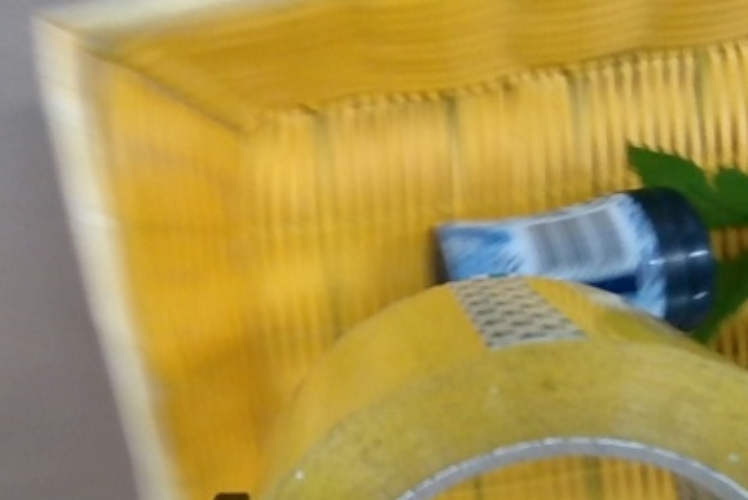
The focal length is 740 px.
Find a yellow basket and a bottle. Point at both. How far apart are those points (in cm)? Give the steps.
Yellow basket: pixel (272, 129), depth ≈ 25.0 cm
Bottle: pixel (638, 244), depth ≈ 21.6 cm
Offset across the image ≈ 11.7 cm
Depth offset = 25.0 - 21.6 = 3.4 cm
Straight-line distance = √(offset across the image² + depth offset²) = √(11.7² + 3.4²) = 12.2 cm
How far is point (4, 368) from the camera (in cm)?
27.0
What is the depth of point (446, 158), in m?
0.25
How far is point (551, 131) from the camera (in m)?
0.25
